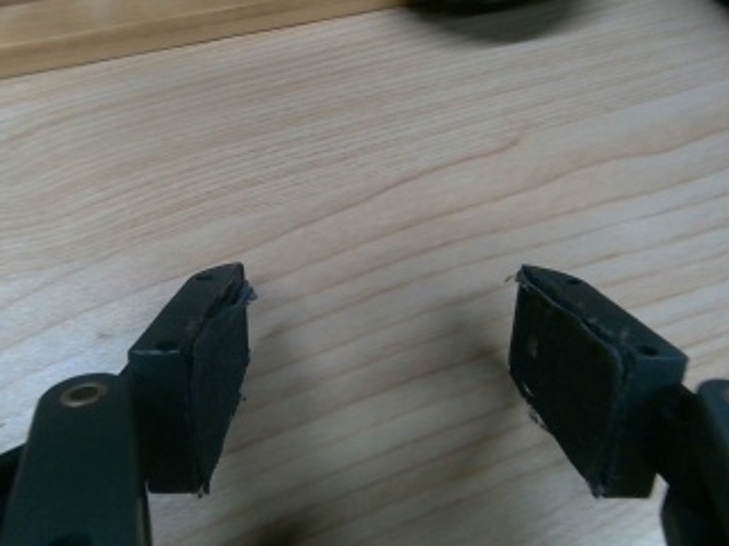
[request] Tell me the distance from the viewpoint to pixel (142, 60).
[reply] 15.3 cm
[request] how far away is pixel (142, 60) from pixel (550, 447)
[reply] 15.9 cm
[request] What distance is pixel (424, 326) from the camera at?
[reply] 11.6 cm
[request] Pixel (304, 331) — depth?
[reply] 11.3 cm
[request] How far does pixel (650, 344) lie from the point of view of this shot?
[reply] 6.9 cm
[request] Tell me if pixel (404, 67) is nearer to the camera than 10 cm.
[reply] No
